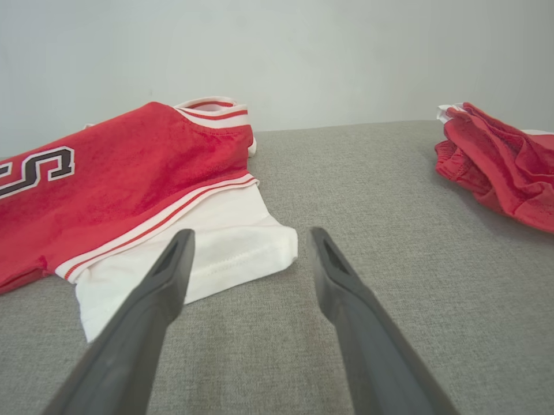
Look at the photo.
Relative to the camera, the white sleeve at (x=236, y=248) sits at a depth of 18.3 cm.
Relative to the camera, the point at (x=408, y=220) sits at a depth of 22.8 cm.
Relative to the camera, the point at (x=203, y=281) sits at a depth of 17.4 cm.
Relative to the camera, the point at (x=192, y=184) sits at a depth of 24.9 cm.
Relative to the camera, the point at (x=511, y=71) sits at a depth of 56.3 cm.
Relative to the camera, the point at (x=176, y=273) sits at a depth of 8.7 cm.
